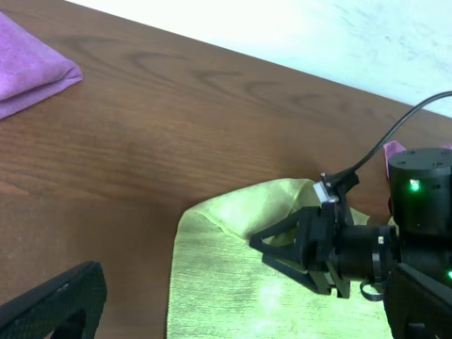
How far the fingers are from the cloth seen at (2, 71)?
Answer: 34.4 centimeters in a straight line.
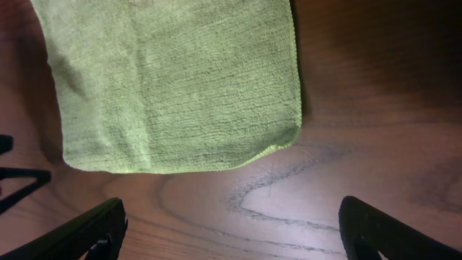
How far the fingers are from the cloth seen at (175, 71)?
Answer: 15.8 centimeters in a straight line.
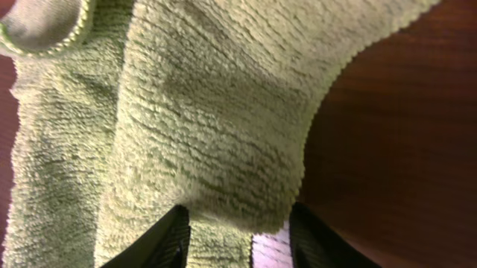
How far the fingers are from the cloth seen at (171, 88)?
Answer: 5.6 centimeters in a straight line.
